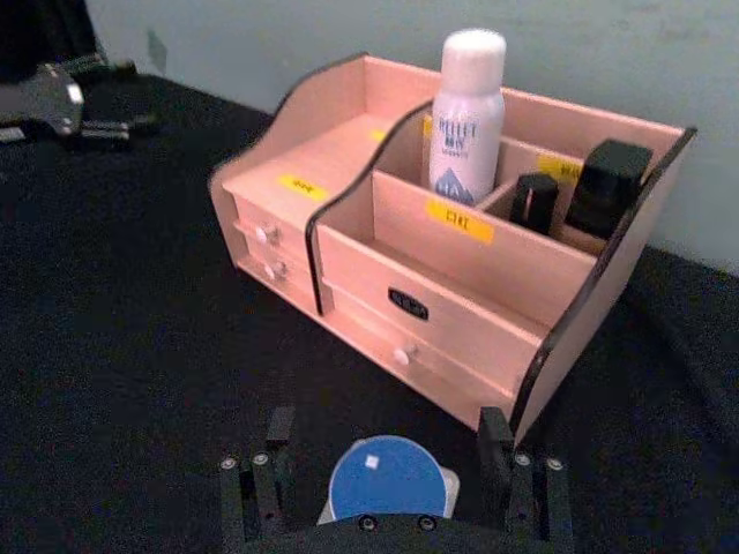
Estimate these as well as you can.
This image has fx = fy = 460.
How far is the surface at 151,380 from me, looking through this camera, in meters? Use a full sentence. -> Along the camera's viewing axis, the surface at 151,380 is 0.327 meters out.
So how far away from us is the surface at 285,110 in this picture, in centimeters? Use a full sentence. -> The surface at 285,110 sits 37.8 centimeters from the camera.
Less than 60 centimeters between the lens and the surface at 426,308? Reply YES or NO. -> YES
